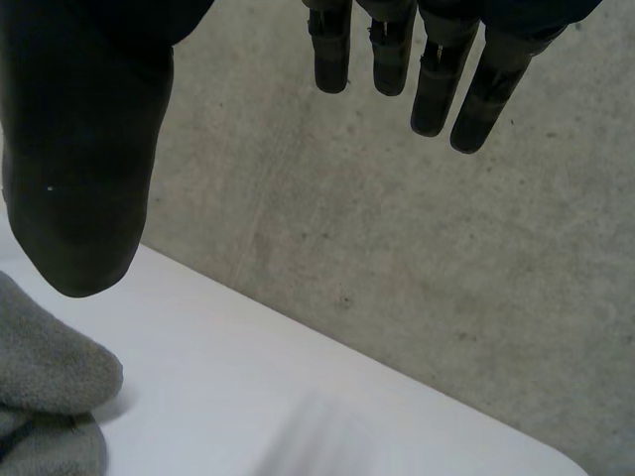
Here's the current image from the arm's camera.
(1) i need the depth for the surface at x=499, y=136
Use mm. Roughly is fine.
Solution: 592 mm.
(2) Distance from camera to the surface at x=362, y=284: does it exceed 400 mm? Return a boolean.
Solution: True
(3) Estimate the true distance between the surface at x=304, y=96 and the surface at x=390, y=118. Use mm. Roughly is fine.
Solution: 154 mm.
